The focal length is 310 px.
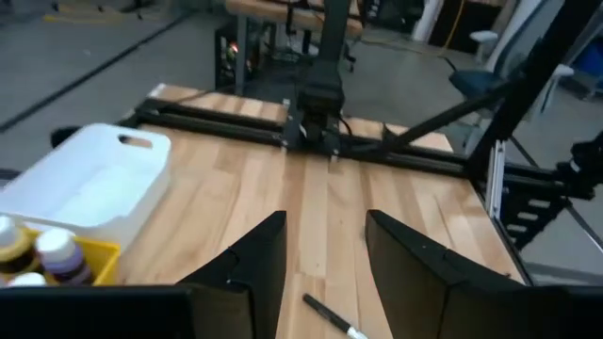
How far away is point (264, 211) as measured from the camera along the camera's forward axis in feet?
1.67

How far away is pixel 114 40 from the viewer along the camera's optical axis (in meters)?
3.11

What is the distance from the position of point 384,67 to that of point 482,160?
323.3cm

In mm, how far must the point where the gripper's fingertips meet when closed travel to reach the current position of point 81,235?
358

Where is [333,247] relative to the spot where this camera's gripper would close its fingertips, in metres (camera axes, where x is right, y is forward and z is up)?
(0.036, 0.363, -0.097)

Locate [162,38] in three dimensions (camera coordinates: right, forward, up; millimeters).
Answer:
(-1567, 3367, 1494)

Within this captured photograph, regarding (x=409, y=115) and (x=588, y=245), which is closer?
(x=588, y=245)

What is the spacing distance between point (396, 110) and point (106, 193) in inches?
101.66

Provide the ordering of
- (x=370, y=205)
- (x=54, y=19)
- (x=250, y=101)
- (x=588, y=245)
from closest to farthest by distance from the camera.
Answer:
(x=370, y=205) < (x=250, y=101) < (x=588, y=245) < (x=54, y=19)

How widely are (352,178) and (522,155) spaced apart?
2434 mm

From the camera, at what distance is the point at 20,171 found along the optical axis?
1588 millimetres

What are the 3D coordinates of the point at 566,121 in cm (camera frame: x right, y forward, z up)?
(263.1, 301.3, 51.4)

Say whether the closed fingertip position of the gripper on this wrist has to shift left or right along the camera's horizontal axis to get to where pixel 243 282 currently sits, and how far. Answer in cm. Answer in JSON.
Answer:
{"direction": "left", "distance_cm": 2.2}

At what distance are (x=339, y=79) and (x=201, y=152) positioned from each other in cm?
30.1

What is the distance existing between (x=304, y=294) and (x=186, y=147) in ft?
1.23

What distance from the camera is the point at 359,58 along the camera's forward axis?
369.1 centimetres

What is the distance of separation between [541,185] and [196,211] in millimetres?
718

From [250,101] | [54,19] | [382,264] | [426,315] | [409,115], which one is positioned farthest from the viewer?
[54,19]

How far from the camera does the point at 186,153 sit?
592 mm

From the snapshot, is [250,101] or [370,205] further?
[250,101]

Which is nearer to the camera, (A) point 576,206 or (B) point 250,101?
(B) point 250,101

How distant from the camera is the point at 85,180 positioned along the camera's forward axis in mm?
485

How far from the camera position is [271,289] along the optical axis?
0.248 feet

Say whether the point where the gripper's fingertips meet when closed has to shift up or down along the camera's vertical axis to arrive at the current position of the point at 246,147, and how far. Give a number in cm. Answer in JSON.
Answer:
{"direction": "up", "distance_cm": 7.1}

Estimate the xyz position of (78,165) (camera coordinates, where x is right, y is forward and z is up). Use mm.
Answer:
(-348, 467, 11)

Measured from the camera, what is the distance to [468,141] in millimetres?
2223

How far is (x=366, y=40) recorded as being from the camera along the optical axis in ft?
14.16
